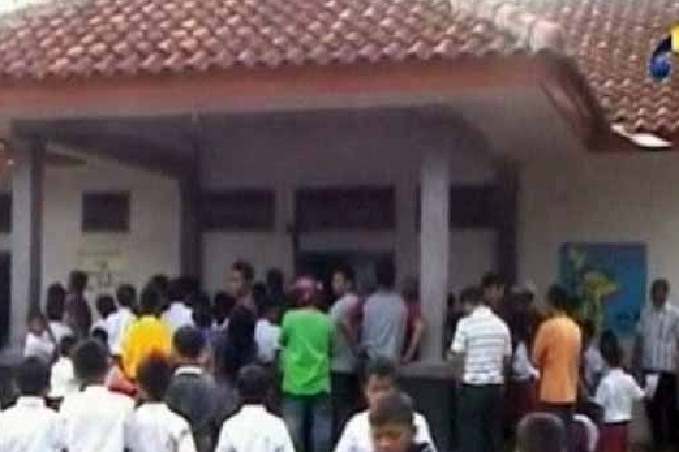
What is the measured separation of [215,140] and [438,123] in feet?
13.8

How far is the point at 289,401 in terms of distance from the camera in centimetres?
1177

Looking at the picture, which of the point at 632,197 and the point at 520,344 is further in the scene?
the point at 632,197

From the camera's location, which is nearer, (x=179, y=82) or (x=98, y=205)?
(x=179, y=82)

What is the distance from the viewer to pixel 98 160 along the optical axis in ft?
54.7

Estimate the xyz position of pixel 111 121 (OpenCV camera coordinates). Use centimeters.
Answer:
(-195, -89, 1322)

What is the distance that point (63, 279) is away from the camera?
56.0ft

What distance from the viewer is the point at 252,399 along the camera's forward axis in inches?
333

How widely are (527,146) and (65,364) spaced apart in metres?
6.08

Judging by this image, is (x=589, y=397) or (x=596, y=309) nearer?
(x=589, y=397)

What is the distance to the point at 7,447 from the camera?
25.6ft

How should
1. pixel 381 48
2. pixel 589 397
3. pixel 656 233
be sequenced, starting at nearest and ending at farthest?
pixel 381 48 < pixel 589 397 < pixel 656 233

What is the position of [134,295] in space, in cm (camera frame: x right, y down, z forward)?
(-177, 60, 1345)

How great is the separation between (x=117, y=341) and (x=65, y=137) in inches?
97.9

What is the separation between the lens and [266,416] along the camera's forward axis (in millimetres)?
8447

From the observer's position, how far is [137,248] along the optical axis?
16662mm

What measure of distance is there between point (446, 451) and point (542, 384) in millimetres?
926

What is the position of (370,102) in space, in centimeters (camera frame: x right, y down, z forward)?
(24, -94, 1181)

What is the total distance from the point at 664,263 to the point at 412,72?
221 inches

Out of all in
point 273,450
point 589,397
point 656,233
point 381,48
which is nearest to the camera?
point 273,450

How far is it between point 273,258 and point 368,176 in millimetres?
1393

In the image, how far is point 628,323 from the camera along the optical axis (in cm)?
1542

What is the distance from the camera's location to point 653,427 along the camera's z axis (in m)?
14.8
